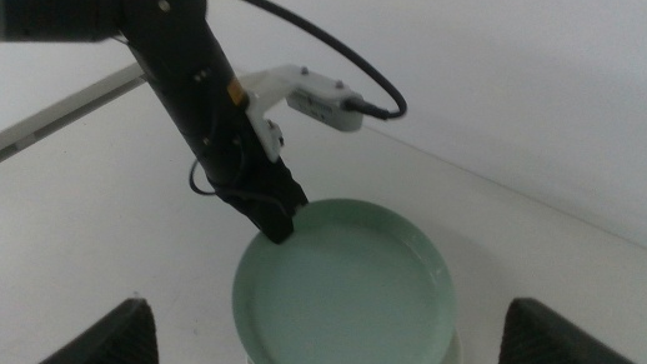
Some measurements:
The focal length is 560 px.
The surface at (30,174) and the surface at (121,253) sit about 19.1 cm from each other.
Of the surface at (414,308) and the surface at (6,120), the one sitting further away is the surface at (6,120).
Along the camera's viewing axis, the surface at (121,253) is 59.3 cm out.
distance from the surface at (543,9) to the surface at (414,308) is roughly 28.8 cm
From where the picture was taken, the surface at (543,9) is about 51.6 cm away.
